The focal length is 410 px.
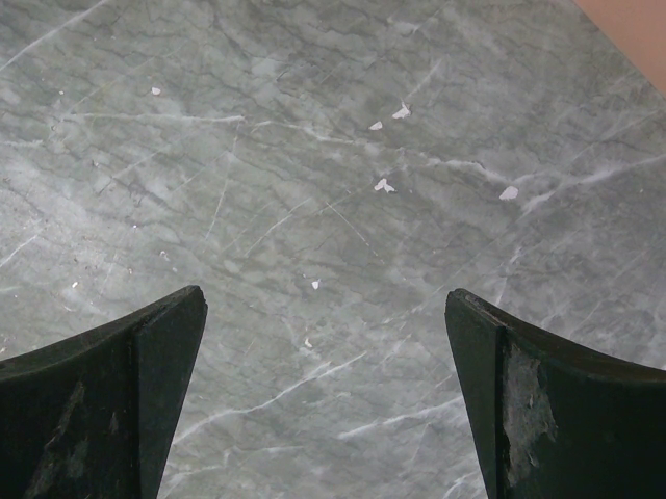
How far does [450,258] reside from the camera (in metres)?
0.238

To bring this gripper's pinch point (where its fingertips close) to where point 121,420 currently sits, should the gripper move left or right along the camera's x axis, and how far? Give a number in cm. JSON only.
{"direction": "left", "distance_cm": 4.6}

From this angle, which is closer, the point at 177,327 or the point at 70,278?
the point at 177,327

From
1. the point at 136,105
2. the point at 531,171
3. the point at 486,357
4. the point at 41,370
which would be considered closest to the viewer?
the point at 41,370

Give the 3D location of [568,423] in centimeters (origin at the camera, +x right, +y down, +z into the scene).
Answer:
(4.1, 3.2, 7.4)

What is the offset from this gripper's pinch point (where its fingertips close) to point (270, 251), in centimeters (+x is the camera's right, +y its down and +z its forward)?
(-3.7, -1.4, 8.1)

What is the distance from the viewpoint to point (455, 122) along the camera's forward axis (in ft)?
0.742

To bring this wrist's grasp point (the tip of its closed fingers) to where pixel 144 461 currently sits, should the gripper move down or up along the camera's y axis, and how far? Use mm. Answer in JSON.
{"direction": "down", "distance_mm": 37}

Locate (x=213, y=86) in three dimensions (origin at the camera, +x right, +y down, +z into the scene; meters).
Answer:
(-0.067, -0.084, 0.215)

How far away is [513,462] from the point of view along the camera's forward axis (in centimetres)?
9.6

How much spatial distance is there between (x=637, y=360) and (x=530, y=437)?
228mm

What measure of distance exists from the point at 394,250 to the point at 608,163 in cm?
13.4

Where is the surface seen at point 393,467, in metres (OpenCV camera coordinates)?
(0.034, 0.140, 0.258)

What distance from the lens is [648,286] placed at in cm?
25.0

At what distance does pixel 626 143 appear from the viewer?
23.5 cm

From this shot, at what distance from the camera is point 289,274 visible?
0.233m

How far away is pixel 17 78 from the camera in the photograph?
0.207 meters

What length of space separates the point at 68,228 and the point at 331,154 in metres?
0.149

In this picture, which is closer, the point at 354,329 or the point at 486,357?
the point at 486,357

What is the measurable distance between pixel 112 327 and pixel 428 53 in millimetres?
201

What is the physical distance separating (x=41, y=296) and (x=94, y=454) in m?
0.188

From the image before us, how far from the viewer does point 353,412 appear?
250 mm

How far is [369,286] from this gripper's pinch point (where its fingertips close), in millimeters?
91

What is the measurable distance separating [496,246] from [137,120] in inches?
8.31

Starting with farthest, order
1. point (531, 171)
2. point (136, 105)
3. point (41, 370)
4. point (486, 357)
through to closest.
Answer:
point (531, 171) → point (136, 105) → point (486, 357) → point (41, 370)

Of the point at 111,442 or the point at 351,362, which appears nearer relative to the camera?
the point at 111,442

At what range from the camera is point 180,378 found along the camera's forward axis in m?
0.124
